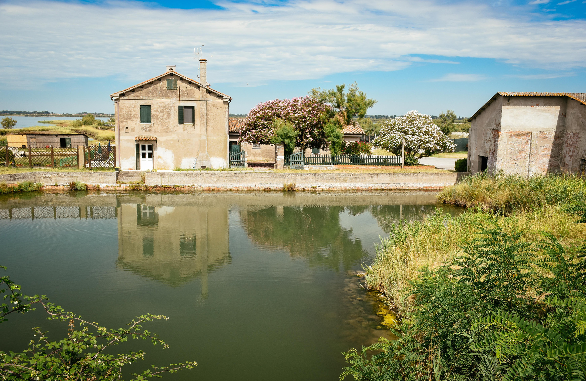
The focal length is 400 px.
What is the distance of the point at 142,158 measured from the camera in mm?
25188

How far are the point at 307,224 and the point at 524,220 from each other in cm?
770

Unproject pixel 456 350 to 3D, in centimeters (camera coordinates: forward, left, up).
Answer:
(463, -187, -183)

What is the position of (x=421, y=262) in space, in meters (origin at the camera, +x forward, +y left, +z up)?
(8.48, -2.70, -1.52)

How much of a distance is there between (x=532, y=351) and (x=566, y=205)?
13.0 feet

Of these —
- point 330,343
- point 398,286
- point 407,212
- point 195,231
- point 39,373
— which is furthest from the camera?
point 407,212

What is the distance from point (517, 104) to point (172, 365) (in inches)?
787

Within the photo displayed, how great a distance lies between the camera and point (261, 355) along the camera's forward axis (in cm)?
642

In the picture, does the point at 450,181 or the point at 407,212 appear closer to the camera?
the point at 407,212

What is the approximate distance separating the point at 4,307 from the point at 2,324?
14.8 ft

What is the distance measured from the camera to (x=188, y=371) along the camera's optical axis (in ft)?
19.6

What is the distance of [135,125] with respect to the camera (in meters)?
24.8

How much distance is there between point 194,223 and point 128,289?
21.7 feet

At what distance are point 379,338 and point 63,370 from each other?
153 inches

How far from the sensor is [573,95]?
19125mm

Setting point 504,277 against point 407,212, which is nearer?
point 504,277

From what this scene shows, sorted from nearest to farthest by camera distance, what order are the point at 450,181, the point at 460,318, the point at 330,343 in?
the point at 460,318
the point at 330,343
the point at 450,181

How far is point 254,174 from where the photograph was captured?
23.1 m

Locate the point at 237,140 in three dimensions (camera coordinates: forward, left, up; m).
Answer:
(33.06, 4.57, 4.07)

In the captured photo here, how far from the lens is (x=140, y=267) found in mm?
10508

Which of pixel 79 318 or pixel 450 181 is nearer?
pixel 79 318

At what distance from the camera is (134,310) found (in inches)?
311

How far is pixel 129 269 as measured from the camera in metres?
10.3
